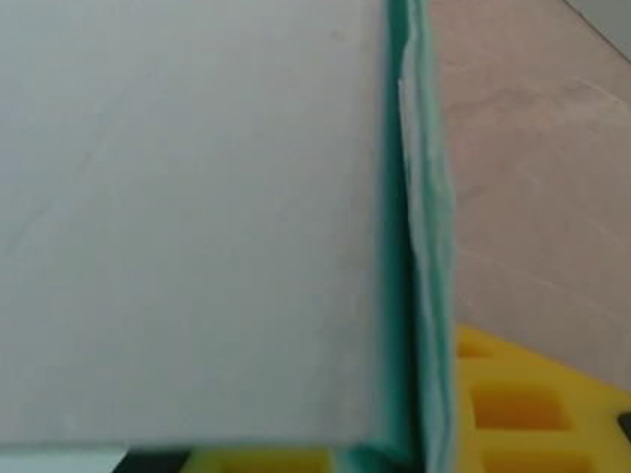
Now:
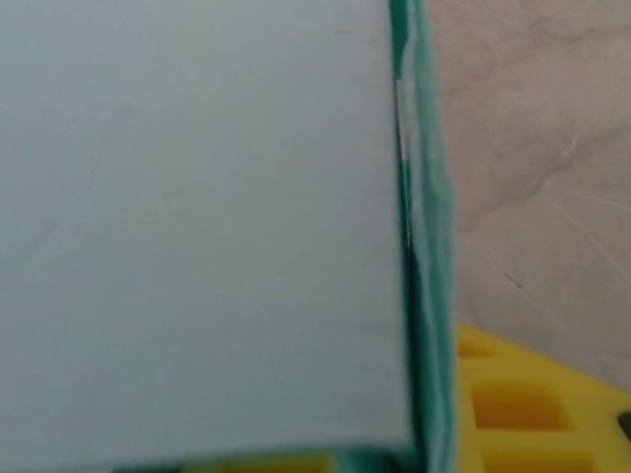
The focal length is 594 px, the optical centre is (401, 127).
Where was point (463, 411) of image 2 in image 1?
on the gripper
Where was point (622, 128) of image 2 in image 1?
[479, 188]
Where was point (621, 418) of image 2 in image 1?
on the gripper
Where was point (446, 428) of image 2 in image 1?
on the gripper
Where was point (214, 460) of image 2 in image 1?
on the gripper
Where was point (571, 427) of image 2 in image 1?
on the gripper
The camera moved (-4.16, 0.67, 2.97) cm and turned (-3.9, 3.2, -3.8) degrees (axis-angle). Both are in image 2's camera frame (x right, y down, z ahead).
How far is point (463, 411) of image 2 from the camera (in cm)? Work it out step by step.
In image 1: it moves with the camera, so can't triangulate
Depth by eye ~ 6.4 cm
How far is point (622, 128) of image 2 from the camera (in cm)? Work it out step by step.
In image 1: (479, 188)
Lens distortion: small
With the camera's turn undone = (479, 188) rotated by (3.9, -3.2, 3.8) degrees = (442, 151)
Parallax in x = 442 - 622 = -180 px
Pixels from centre = 442 - 401 = 41 px
Depth = (focal length * move right - pixels from centre * move ahead) / parallax = (594 * (-4.16) - 41 * 2.97) / (-180) = (-2471.04 - 121.77) / (-180) = -2592.81 / (-180) = 14.4 cm
